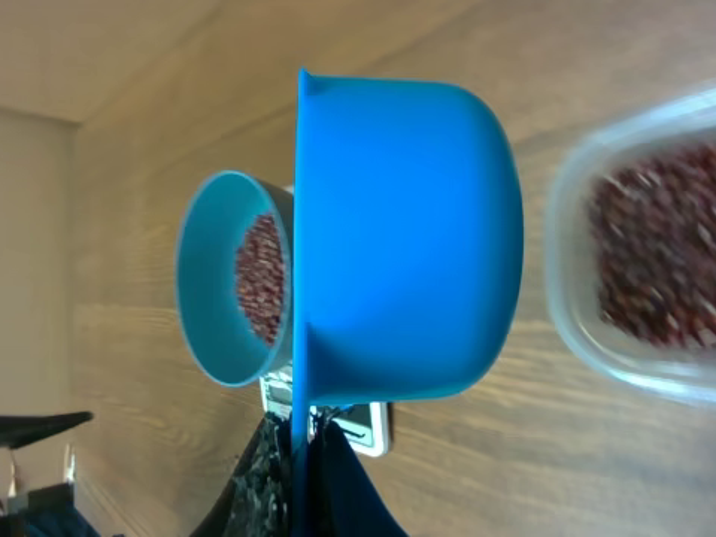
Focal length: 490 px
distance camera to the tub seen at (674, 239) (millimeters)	229
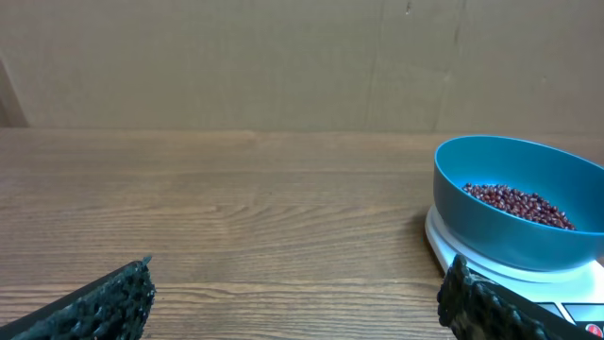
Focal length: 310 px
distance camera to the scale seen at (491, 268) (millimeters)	274
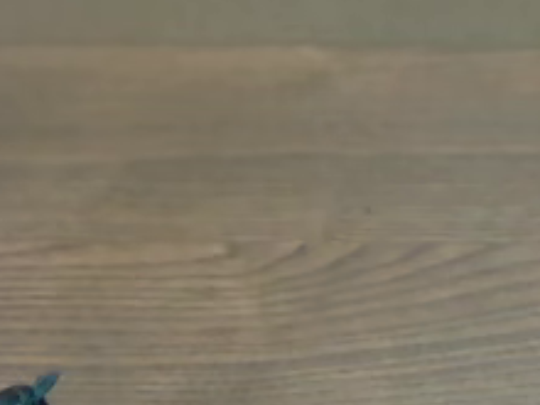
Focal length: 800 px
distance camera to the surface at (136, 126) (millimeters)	514
